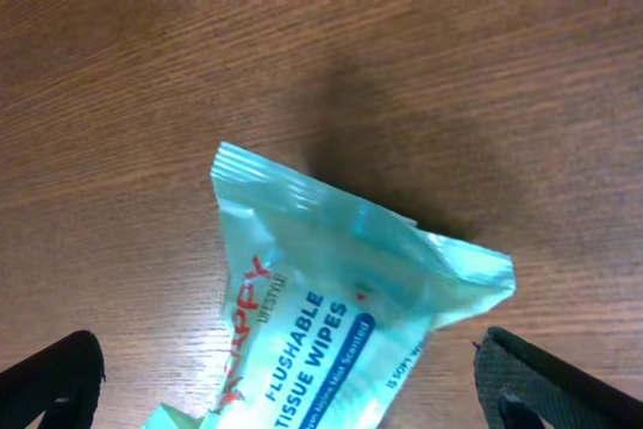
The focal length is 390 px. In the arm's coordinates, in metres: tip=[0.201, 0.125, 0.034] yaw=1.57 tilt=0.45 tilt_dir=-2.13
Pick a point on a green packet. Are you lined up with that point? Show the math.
Green packet: at (349, 281)
Where the gripper would land: (294, 352)
Offset right in the image ≈ 0.012 m
Offset up in the image ≈ 0.019 m
Image right, in the arm's axes = (cos(yaw), sin(yaw)) = (cos(1.57), sin(1.57)) = (0.001, 1.000)
Image up, in the arm's axes = (-sin(yaw), cos(yaw)) = (-1.000, 0.001)
Move = offset right · image right + offset up · image up = 0.012 · (0.001, 1.000) + 0.019 · (-1.000, 0.001) = (-0.019, 0.012) m
Goal = tip + move = (0.201, 0.125) + (-0.019, 0.012) = (0.182, 0.137) m
Length of the move = √((-0.019)² + 0.012²) = 0.022 m
Lined up (within 0.02 m)? 0.022 ≥ 0.02, so no
